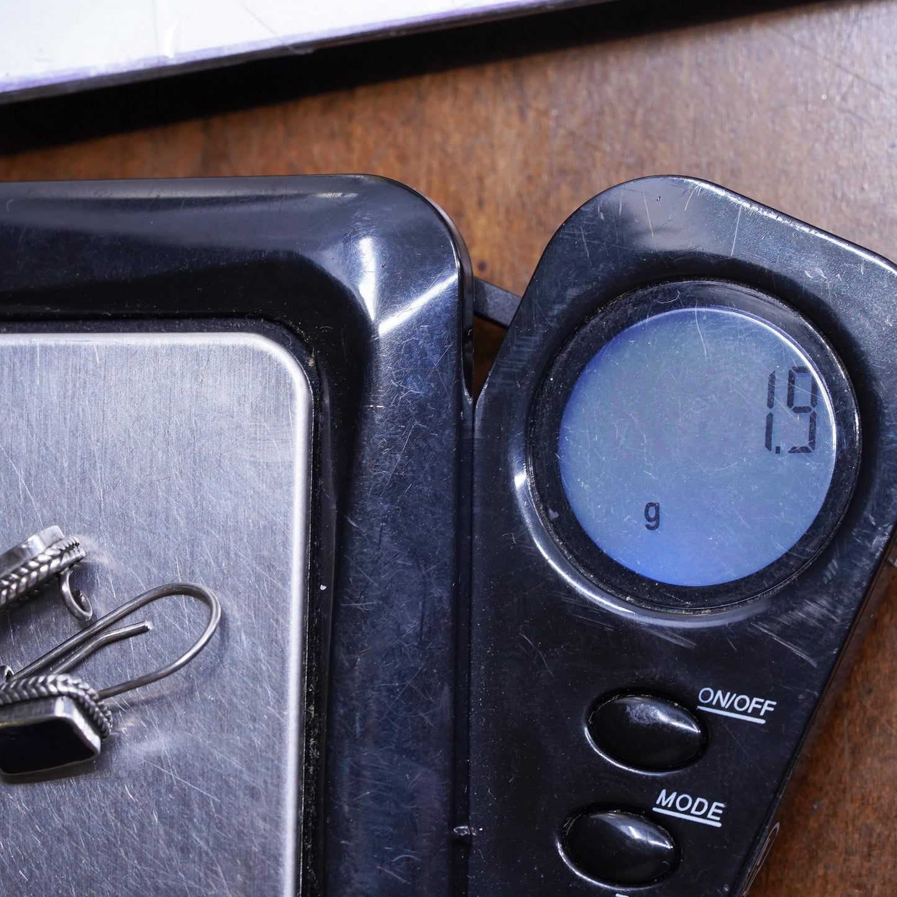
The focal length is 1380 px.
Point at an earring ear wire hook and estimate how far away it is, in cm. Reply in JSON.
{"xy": [110, 636], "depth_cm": 11.7}
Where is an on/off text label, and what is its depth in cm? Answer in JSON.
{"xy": [735, 705], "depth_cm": 11.4}
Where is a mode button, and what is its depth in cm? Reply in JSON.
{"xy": [619, 847], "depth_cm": 11.4}
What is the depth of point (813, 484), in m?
0.12
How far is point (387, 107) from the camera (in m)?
0.15
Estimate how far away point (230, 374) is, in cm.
12.2
